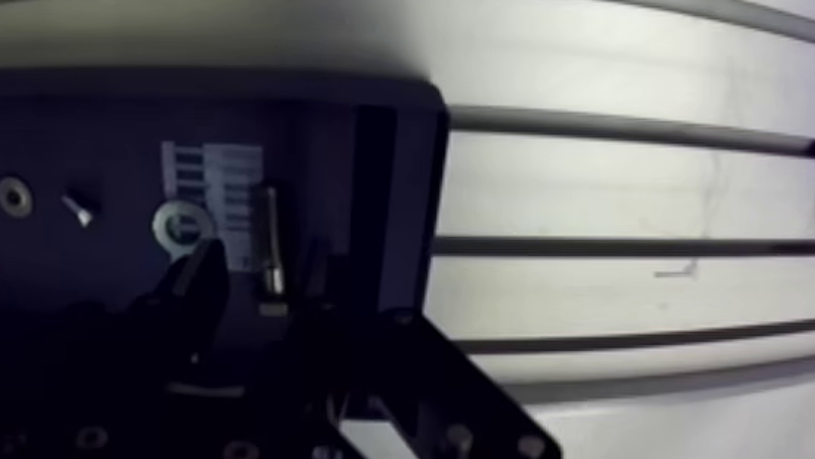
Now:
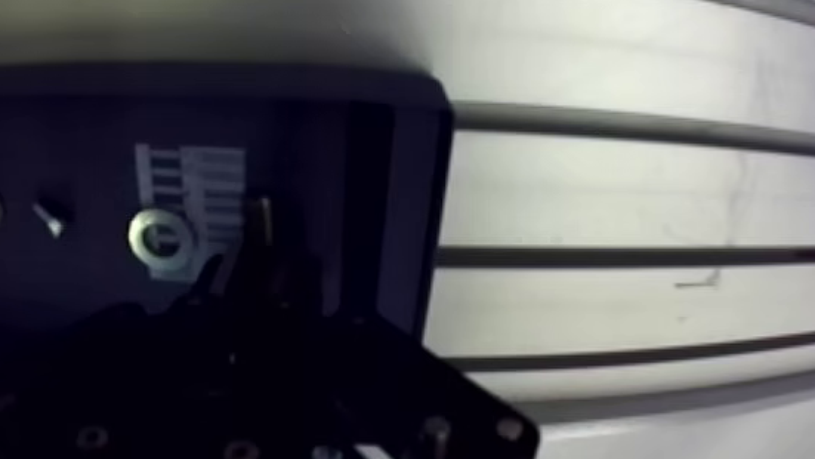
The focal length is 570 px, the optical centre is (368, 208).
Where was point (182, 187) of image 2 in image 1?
[204, 181]
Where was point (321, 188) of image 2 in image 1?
[330, 183]
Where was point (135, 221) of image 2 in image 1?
[159, 211]
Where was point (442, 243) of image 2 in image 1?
[438, 234]
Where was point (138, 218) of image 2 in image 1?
[162, 209]
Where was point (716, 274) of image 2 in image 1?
[694, 265]
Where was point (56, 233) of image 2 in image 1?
[85, 222]
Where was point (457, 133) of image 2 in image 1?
[453, 134]
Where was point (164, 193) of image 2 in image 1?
[187, 186]
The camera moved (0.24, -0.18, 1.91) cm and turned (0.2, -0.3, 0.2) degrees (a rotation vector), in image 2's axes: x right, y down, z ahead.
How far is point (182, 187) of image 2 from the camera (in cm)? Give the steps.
Same point in image 1: (204, 181)
Lens distortion: small
Corrected for the turn = (204, 181) rotated by (-0.2, 0.3, -0.2) degrees = (207, 184)
Parallax in x = 207 − 182 = 25 px
Pixels from centre = 207 − 368 = -161 px
Depth = (focal length × move right − pixels from centre × move ahead) / parallax = (570 × 0.24 − (-161) × 1.91) / 25 = (136.8 − (-307.51)) / 25 = 444.31 / 25 = 17.8 cm
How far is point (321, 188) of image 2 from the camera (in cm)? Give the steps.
Same point in image 1: (330, 183)
Lens distortion: small
Corrected for the turn = (330, 183) rotated by (-0.2, 0.3, -0.2) degrees = (333, 185)
Parallax in x = 333 − 321 = 12 px
Pixels from centre = 333 − 368 = -35 px
Depth = (focal length × move right − pixels from centre × move ahead) / parallax = (570 × 0.24 − (-35) × 1.91) / 12 = (136.8 − (-66.85)) / 12 = 203.65 / 12 = 17.0 cm
